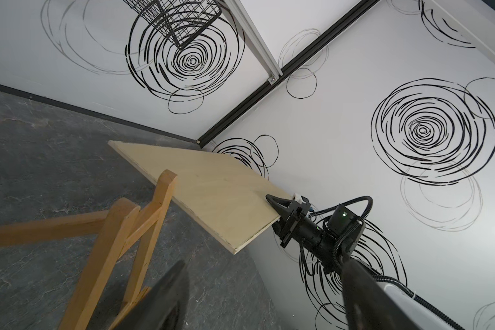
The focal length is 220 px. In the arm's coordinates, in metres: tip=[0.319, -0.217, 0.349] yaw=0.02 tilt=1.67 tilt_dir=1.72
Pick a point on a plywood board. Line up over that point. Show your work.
Plywood board: at (220, 193)
Spot straight below the gripper: below the image
Offset right in the image ≈ 0.053 m
Offset up in the image ≈ 0.311 m
Image right, in the arm's axes = (cos(yaw), sin(yaw)) = (cos(0.02), sin(0.02)) = (1.000, 0.020)
Image up, in the arm's axes = (-sin(yaw), cos(yaw)) = (-0.020, 1.000)
Move = offset right × image right + offset up × image up = 0.053 × (1.000, 0.020) + 0.311 × (-0.020, 1.000) = (0.047, 0.312) m
Goal = tip + move = (0.319, -0.217) + (0.047, 0.312) = (0.366, 0.095) m
Distance to move = √(0.047² + 0.312²) = 0.316 m
Lined up already (within 0.02 m)? 0.316 ≥ 0.02, so no
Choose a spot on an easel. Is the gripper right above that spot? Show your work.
Easel: at (123, 224)
Spot straight below the gripper: below the image
Offset right in the image ≈ -0.047 m
Offset up in the image ≈ 0.066 m
Image right, in the arm's axes = (cos(yaw), sin(yaw)) = (cos(0.02), sin(0.02)) = (1.000, 0.020)
Image up, in the arm's axes = (-sin(yaw), cos(yaw)) = (-0.020, 1.000)
Move = offset right × image right + offset up × image up = -0.047 × (1.000, 0.020) + 0.066 × (-0.020, 1.000) = (-0.048, 0.065) m
Goal = tip + move = (0.319, -0.217) + (-0.048, 0.065) = (0.271, -0.152) m
Distance to move = √((-0.048)² + 0.065²) = 0.081 m
Lined up (within 0.02 m)? 0.081 ≥ 0.02, so no
